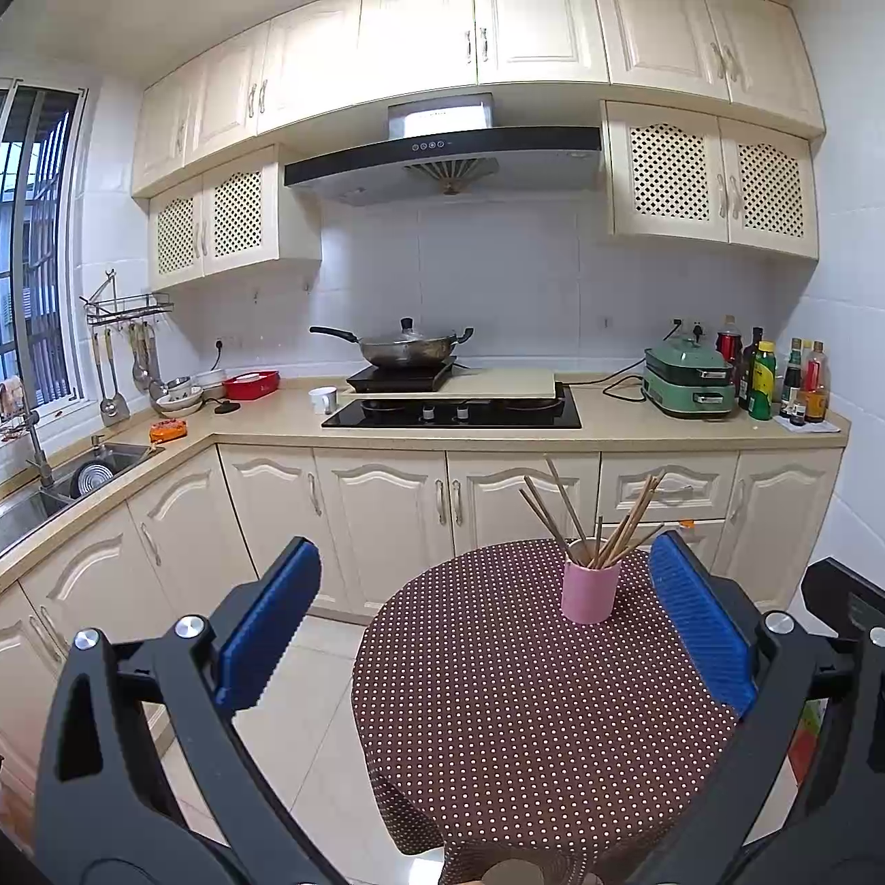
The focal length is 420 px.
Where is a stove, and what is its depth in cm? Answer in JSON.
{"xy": [555, 413], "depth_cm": 121.4}
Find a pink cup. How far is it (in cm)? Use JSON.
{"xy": [585, 588], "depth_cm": 52.7}
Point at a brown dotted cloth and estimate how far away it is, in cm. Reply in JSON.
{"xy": [514, 730], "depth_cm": 38.6}
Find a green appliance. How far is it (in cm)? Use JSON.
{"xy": [687, 379], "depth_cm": 107.9}
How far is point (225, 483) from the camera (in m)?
1.21
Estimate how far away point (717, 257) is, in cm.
132.2
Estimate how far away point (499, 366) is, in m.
1.56
